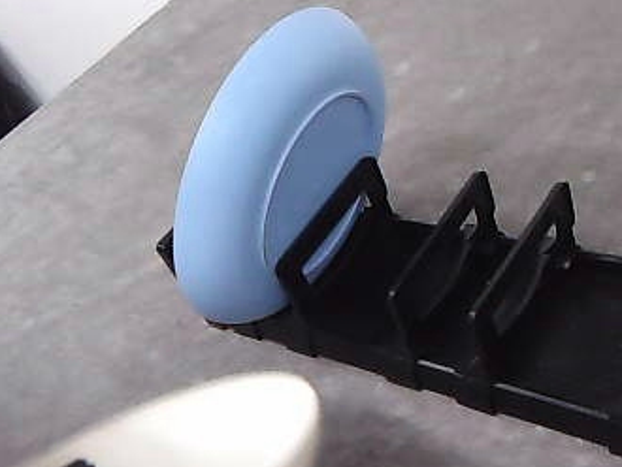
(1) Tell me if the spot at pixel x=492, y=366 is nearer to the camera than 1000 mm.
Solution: Yep.
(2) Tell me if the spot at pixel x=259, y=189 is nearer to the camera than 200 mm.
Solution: Nope.
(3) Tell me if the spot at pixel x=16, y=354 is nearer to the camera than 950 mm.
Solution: Yep.
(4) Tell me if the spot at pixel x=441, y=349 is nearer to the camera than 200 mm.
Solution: Nope.
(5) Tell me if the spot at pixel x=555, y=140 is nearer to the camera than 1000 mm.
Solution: Yep.
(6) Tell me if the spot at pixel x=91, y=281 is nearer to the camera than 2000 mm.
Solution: Yep.
